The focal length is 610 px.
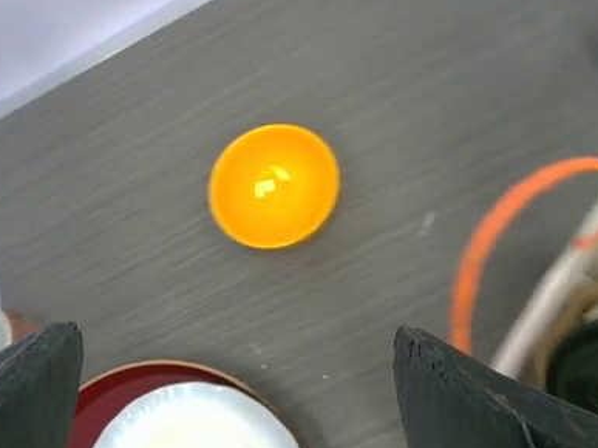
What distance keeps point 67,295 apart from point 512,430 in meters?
0.58

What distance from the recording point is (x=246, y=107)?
0.62 metres

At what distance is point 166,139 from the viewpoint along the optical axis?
627 millimetres

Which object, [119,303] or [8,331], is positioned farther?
[119,303]

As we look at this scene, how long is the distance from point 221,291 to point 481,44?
0.33m

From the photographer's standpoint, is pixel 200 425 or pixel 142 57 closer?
pixel 200 425

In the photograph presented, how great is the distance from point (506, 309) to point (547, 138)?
0.505 feet

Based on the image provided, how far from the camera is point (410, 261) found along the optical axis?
53.5 cm

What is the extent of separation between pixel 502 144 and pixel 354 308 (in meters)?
0.19

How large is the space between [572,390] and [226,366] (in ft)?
0.95

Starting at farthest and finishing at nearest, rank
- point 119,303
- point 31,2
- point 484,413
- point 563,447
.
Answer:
point 31,2, point 119,303, point 484,413, point 563,447

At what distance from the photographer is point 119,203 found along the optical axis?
2.027 ft

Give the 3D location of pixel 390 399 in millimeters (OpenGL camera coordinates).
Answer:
(75, -146, -504)

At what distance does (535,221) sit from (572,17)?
0.19 metres

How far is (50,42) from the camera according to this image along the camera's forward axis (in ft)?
2.22

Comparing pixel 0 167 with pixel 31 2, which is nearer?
pixel 31 2

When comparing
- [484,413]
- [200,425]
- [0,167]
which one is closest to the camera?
[484,413]

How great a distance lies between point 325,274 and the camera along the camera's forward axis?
54.9 centimetres

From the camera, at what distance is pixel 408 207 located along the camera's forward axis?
0.55m

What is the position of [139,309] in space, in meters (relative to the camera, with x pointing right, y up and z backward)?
(-0.155, -0.084, -0.578)

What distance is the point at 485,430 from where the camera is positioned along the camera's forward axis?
94mm

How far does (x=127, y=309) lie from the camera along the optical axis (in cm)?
58.1

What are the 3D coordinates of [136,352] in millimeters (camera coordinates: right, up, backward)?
(-156, -124, -565)
